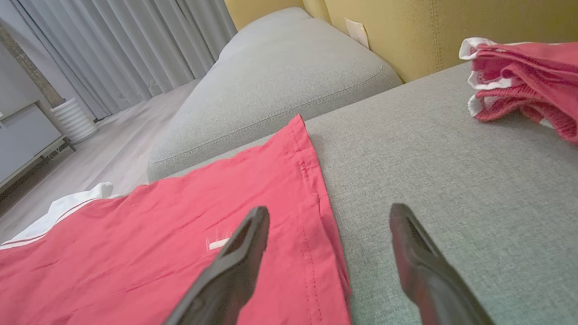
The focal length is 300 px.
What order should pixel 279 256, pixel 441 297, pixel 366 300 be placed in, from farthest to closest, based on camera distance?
pixel 279 256 → pixel 366 300 → pixel 441 297

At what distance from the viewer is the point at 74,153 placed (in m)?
2.809

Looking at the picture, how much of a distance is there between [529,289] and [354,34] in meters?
0.932

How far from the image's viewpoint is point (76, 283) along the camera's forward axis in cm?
24.2

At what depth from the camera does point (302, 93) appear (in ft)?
1.903

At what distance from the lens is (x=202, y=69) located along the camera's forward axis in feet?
12.126

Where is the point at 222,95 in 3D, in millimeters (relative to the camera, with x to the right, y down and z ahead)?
(-146, -150, 709)

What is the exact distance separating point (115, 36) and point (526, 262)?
4.127 metres

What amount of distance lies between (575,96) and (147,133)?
8.299ft

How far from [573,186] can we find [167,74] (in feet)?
13.143

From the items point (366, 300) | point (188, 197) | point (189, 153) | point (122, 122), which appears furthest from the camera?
point (122, 122)

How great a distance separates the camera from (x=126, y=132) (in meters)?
2.731

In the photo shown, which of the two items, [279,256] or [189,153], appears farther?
[189,153]

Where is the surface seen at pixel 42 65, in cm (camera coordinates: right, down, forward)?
(-249.7, -97.6, 335.5)

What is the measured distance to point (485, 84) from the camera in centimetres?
21.0

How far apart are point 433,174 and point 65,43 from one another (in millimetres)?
4337

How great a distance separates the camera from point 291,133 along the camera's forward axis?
0.299 metres

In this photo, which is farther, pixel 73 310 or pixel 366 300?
pixel 73 310

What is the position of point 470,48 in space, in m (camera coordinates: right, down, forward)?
(0.136, -0.086, 0.217)

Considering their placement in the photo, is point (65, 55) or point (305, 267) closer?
point (305, 267)

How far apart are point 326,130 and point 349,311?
0.702 feet

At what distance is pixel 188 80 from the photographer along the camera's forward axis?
12.329ft

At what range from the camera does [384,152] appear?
0.785 feet
